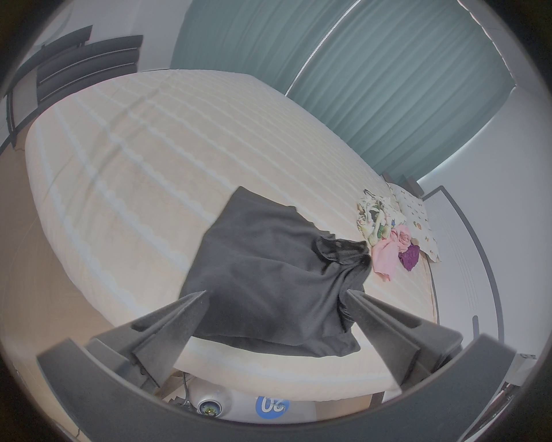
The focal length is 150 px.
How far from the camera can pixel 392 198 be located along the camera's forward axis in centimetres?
96.7

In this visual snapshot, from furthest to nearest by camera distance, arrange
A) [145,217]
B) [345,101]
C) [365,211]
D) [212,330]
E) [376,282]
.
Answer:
[345,101]
[365,211]
[376,282]
[145,217]
[212,330]

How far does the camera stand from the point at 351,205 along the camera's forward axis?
0.477 meters

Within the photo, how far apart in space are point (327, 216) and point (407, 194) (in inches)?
48.52

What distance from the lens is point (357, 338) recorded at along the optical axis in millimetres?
230

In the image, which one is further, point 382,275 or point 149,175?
point 382,275

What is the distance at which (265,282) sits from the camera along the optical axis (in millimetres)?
185

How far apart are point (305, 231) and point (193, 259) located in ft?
0.622

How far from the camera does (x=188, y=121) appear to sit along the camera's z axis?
11.33 inches

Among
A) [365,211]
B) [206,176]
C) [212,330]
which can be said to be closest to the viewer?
[212,330]

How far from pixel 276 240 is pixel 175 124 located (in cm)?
33.8

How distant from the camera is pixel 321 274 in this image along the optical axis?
0.234 metres

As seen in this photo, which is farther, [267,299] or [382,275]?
[382,275]

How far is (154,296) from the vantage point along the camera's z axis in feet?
0.414

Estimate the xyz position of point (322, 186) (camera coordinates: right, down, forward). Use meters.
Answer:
(0.143, -0.105, 0.434)

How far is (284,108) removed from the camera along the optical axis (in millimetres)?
726

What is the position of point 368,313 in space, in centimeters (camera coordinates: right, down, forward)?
(4.7, 4.7, 6.0)

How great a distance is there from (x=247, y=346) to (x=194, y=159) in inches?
12.01

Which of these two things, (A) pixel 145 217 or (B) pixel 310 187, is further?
(B) pixel 310 187

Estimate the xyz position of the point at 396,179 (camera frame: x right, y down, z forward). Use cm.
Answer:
(144.0, -49.8, 143.2)

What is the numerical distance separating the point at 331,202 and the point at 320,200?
0.048m

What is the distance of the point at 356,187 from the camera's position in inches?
23.99

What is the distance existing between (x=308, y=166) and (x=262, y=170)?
7.52 inches
